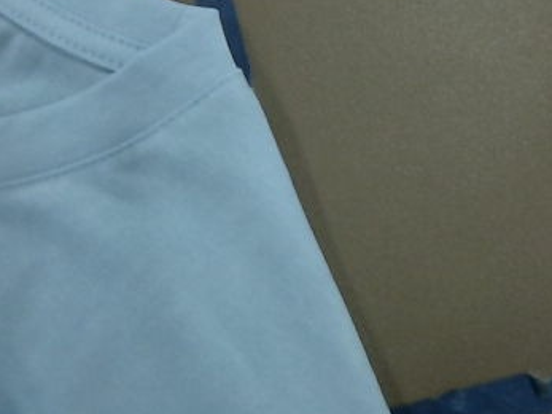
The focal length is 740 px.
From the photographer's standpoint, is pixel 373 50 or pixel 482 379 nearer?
pixel 482 379

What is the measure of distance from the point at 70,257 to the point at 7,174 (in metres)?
0.029

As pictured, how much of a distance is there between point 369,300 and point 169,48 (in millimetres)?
81

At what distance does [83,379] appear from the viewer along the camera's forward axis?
0.175 m

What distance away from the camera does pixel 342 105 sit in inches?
7.28

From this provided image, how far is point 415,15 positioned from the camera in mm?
189

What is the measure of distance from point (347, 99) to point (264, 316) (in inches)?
2.27

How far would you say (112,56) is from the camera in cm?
19.6

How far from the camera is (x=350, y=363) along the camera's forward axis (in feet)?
0.550

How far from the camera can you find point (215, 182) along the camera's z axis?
18.2cm

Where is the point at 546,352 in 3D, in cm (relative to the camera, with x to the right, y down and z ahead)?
(6.1, 3.3, 16.4)

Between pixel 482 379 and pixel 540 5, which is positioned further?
pixel 540 5

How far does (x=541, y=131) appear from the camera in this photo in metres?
0.177

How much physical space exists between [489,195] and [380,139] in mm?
30

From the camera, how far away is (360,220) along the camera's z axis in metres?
0.177

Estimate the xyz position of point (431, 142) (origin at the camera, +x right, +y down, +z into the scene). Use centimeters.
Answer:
(3.9, -1.6, 17.9)

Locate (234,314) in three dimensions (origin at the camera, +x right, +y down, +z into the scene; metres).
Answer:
(-0.009, 0.025, 0.174)

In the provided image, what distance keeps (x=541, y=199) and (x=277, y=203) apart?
0.208 feet

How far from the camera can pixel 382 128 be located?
0.182 metres

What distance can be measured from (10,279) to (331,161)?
8.3 cm

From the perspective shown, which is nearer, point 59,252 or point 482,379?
point 482,379
